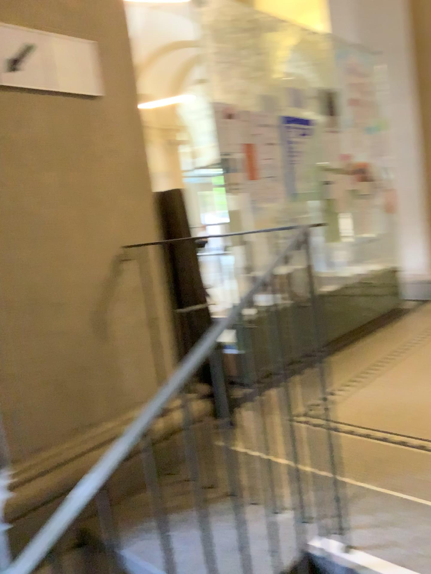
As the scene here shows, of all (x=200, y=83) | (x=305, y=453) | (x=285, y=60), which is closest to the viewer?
(x=305, y=453)

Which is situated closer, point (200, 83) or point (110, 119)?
point (110, 119)

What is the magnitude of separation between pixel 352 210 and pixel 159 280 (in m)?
2.41

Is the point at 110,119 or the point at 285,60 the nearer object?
the point at 110,119

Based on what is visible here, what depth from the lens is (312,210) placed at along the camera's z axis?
3658mm

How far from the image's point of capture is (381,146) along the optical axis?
441 centimetres

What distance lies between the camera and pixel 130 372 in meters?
2.09

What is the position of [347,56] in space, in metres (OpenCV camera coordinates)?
(1.12, -1.96, 4.09)

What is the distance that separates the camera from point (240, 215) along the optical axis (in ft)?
9.81

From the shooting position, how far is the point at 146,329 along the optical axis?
2160mm

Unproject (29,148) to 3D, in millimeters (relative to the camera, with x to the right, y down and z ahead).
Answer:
(-686, -504, 1759)

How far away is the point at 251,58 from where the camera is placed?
124 inches

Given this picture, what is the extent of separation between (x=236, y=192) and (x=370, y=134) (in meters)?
2.00

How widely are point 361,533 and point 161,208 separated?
1658 millimetres

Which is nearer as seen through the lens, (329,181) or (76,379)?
(76,379)

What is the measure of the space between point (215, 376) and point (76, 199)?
92 cm

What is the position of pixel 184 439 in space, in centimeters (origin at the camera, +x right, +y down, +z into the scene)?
(-14, 69, 215)

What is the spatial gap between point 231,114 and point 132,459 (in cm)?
209

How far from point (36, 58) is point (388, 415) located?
7.13 ft

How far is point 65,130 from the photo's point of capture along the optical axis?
186cm

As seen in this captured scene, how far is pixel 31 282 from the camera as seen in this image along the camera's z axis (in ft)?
5.77

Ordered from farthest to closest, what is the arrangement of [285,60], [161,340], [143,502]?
[285,60] > [161,340] > [143,502]

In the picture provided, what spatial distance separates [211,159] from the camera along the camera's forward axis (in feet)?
9.29
